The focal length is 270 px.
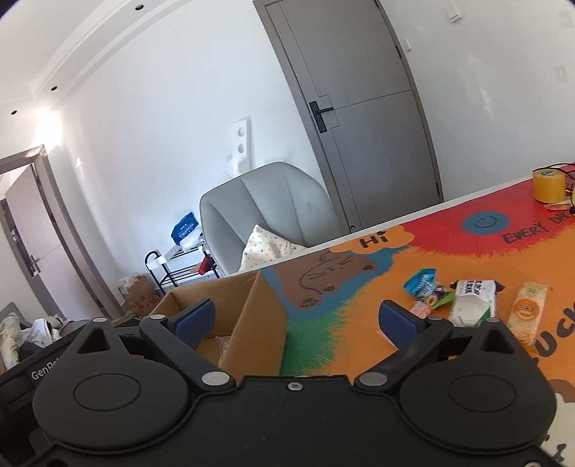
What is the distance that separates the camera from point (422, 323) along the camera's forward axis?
87mm

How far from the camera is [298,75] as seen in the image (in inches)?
62.09

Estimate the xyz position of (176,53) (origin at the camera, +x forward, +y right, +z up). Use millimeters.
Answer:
(1523, -889, 1378)

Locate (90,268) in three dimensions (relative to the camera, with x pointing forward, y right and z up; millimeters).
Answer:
(2052, -2004, -308)

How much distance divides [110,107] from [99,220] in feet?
3.544

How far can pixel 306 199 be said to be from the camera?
94.7 centimetres

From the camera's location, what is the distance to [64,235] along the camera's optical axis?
1922 mm

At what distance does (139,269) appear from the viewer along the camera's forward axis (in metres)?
2.302

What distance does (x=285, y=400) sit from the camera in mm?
50

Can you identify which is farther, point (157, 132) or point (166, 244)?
point (166, 244)

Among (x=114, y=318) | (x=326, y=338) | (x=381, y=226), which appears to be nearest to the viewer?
(x=326, y=338)

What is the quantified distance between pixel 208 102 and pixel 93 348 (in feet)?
6.497

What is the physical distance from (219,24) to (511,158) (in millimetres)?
1992

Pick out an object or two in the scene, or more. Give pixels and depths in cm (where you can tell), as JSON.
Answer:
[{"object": "blue packet", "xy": [421, 282], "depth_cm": 29.3}, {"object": "orange-labelled pale bar", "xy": [530, 313]}, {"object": "bench", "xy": [448, 204], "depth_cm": 49.7}, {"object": "bright cartoon mat", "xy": [359, 305], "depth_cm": 34.1}]

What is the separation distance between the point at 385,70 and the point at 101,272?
3.049 meters

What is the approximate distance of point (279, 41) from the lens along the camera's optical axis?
4.856 feet

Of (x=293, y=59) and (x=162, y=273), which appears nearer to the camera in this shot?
(x=293, y=59)

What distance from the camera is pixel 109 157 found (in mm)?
1863
